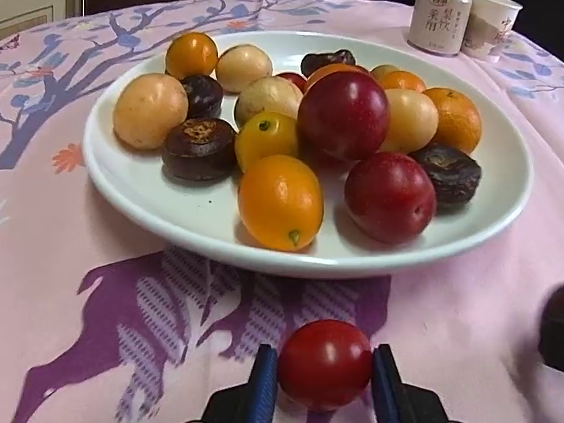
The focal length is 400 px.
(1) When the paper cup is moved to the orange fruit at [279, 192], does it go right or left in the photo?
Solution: left
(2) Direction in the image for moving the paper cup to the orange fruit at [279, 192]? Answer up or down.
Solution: down
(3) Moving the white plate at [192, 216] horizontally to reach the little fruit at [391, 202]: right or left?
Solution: right
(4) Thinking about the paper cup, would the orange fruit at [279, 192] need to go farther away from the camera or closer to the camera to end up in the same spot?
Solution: farther
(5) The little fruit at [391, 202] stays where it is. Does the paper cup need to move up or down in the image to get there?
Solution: down
